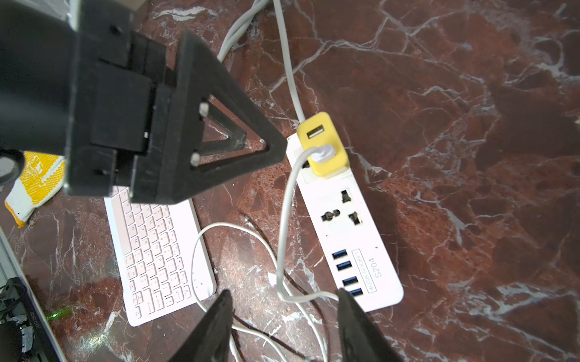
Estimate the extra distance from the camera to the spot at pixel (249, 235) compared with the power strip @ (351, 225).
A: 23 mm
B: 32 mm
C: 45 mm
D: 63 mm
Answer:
D
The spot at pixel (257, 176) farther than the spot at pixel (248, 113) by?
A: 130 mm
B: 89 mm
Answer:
A
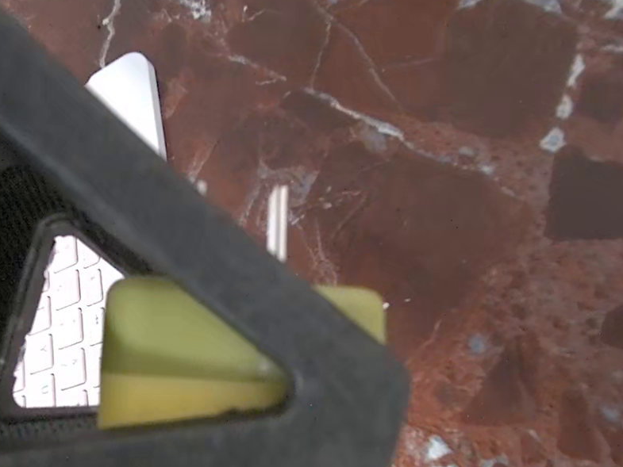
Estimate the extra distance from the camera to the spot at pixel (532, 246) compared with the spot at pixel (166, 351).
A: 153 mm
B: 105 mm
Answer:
B
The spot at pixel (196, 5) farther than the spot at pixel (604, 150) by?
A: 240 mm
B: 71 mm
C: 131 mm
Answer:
B
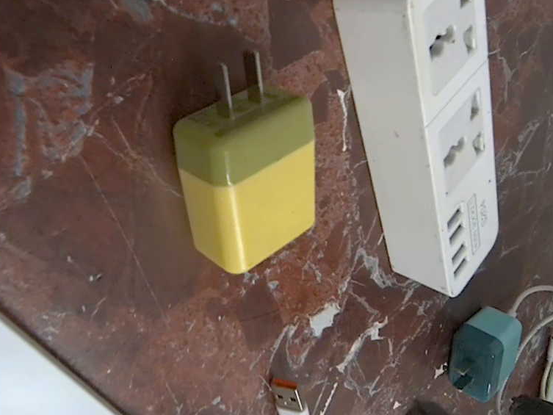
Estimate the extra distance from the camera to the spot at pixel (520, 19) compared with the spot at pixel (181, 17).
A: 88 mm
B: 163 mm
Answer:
B
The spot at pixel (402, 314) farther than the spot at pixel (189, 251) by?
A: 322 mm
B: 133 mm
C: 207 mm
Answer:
B
